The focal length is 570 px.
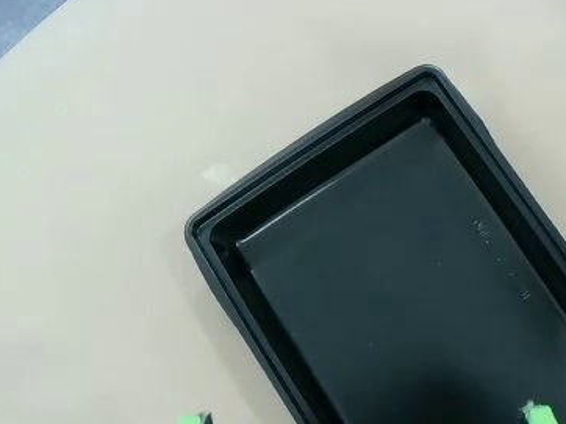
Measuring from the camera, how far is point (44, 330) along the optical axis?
0.988 feet

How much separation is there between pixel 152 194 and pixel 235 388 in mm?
111

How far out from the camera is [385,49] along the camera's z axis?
286mm

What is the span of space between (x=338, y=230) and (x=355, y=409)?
0.084 m

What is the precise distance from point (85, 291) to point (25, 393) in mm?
73

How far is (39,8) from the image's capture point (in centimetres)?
150.0

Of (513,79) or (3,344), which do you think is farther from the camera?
(3,344)

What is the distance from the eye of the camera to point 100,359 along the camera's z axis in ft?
0.944

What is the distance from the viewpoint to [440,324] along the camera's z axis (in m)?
0.244

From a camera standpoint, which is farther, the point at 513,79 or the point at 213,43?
the point at 213,43

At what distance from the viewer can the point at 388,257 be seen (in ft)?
0.844

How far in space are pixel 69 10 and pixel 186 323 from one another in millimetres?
230

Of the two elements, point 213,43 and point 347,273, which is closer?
point 347,273

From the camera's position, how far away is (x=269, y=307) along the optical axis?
0.865 feet

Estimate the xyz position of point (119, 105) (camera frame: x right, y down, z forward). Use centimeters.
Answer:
(-9.7, -6.3, 32.2)

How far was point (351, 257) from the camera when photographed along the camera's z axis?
0.859 ft

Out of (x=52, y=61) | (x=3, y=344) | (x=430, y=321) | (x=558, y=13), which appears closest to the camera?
(x=430, y=321)

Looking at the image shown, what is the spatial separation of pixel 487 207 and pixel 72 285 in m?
0.224

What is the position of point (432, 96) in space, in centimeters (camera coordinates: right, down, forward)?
(6.5, -5.2, 24.2)

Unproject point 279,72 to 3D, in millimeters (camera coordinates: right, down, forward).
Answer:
(-3, -75, 299)

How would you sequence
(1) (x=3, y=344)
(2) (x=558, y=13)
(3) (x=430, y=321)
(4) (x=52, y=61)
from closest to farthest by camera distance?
(3) (x=430, y=321) < (2) (x=558, y=13) < (1) (x=3, y=344) < (4) (x=52, y=61)

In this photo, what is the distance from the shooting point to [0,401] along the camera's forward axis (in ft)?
0.984

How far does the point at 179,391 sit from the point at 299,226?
103 millimetres
